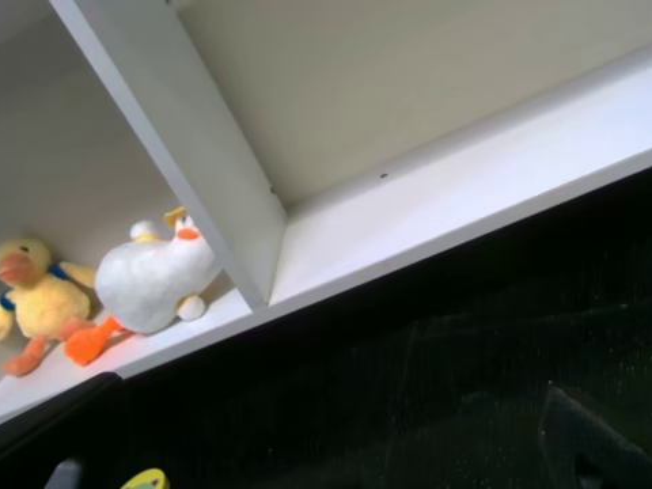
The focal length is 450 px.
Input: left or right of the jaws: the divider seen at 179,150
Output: Left.
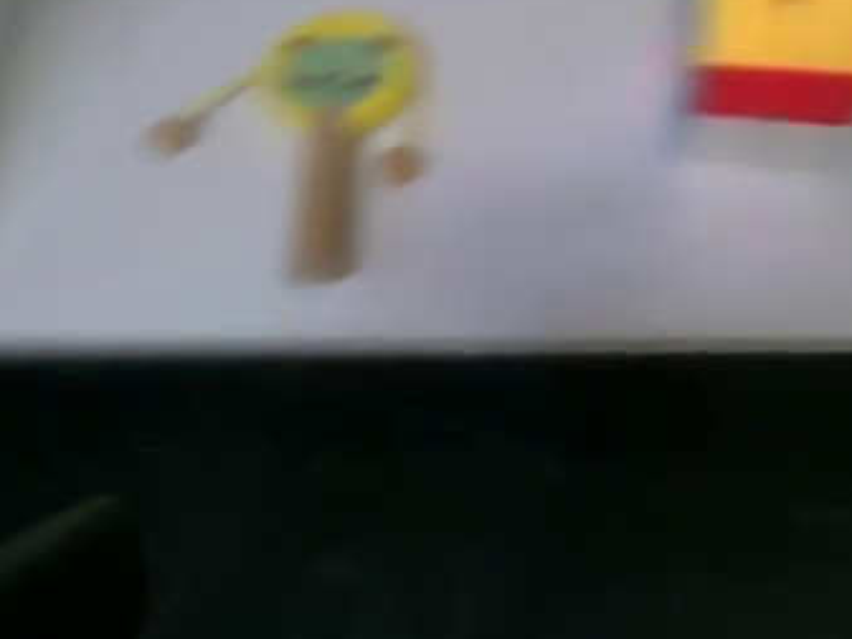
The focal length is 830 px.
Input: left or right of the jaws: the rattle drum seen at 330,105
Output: Left.
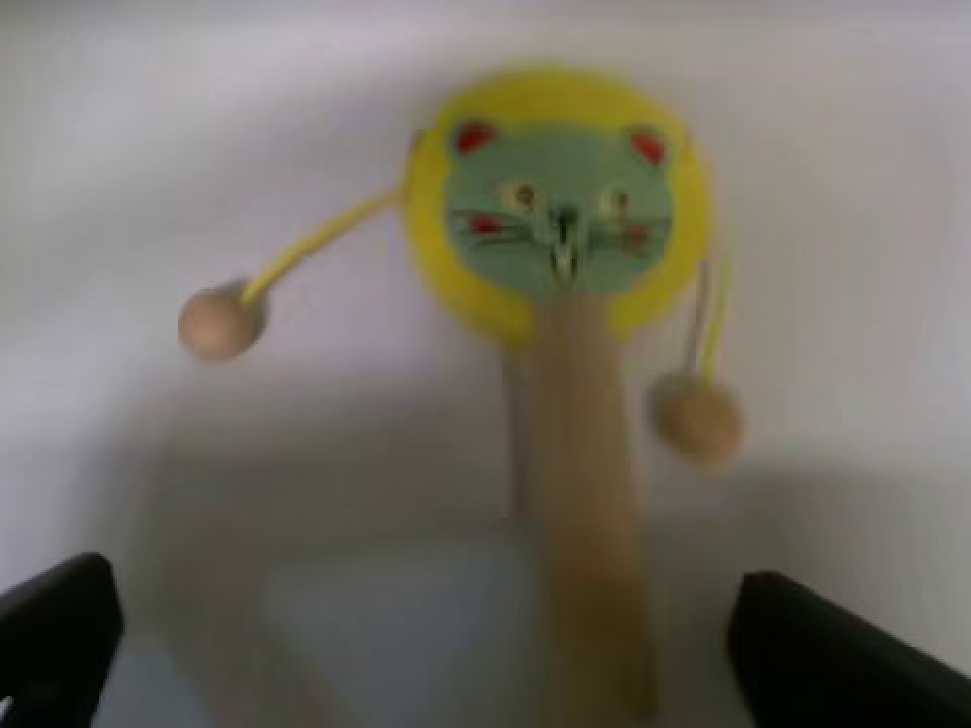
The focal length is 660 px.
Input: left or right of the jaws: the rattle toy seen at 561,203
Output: Right.
